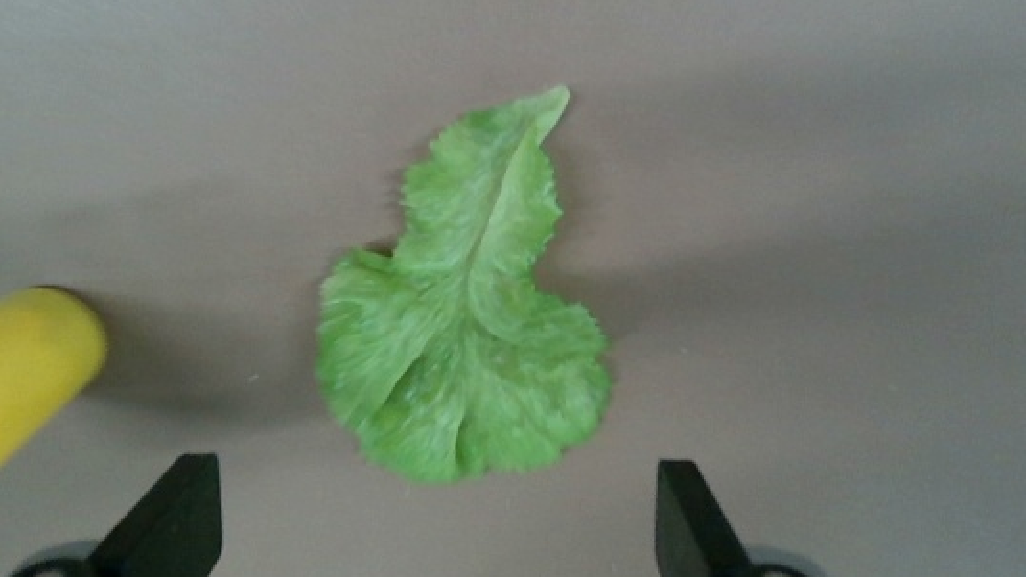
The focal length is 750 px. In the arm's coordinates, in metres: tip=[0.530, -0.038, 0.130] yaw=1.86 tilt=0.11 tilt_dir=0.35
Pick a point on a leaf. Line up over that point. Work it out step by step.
Leaf: at (461, 328)
Spot straight below the gripper: (460, 292)
Offset right in the image: about -0.001 m
Offset up in the image: about -0.016 m
Image right, in the arm's axes = (cos(yaw), sin(yaw)) = (cos(1.86), sin(1.86)) = (-0.285, 0.958)
Image up, in the arm's axes = (-sin(yaw), cos(yaw)) = (-0.958, -0.285)
Move = offset right * image right + offset up * image up = -0.001 * (-0.285, 0.958) + (-0.016) * (-0.958, -0.285) = (0.016, 0.004) m
New position = tip + move = (0.530, -0.038) + (0.016, 0.004) = (0.546, -0.034) m
Length of the move = sqrt(0.016^2 + 0.004^2) = 0.016 m
Lined up to begin with (within 0.02 m)? 0.016 < 0.02, so yes
